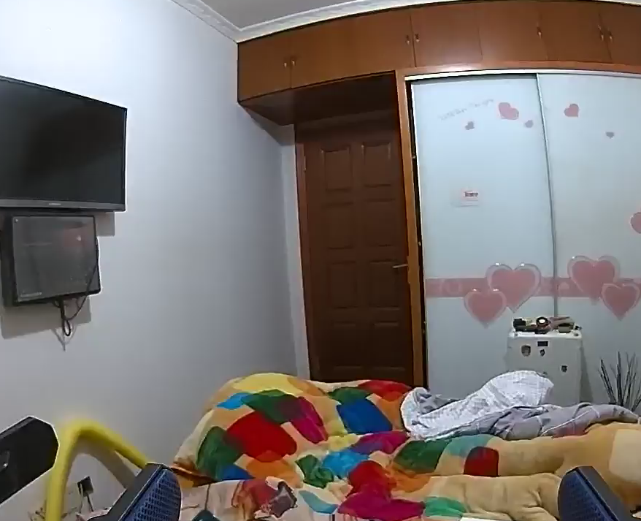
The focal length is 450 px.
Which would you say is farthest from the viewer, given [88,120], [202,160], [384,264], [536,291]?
[384,264]

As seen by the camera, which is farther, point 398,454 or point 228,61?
point 228,61

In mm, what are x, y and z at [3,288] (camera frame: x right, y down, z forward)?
(-1035, 37, 1207)

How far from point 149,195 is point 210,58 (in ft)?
3.408

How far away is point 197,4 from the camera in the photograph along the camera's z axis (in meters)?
2.223

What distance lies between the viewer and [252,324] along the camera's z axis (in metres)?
2.768

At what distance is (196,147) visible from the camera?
7.683 feet

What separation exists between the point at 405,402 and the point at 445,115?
1.675 meters

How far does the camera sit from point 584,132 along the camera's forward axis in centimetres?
203.0

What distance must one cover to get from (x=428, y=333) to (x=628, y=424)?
1652mm

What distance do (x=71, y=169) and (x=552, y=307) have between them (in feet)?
7.428

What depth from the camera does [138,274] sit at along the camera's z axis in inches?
73.18

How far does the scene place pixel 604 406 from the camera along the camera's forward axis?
86.9 cm

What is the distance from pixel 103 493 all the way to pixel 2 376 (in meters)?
0.650

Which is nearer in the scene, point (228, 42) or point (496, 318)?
point (496, 318)

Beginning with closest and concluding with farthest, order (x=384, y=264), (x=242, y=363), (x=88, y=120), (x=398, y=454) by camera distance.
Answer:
1. (x=398, y=454)
2. (x=88, y=120)
3. (x=242, y=363)
4. (x=384, y=264)

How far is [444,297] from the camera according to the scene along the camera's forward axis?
2335 millimetres

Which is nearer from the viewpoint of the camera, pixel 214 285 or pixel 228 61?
pixel 214 285

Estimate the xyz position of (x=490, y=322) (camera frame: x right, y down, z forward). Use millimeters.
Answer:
(890, 308, 2233)

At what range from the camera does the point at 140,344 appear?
1821 mm

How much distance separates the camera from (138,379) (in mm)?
1772

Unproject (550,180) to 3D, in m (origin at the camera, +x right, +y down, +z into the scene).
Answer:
(1.170, -0.456, 2.110)

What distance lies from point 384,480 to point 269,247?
7.647ft
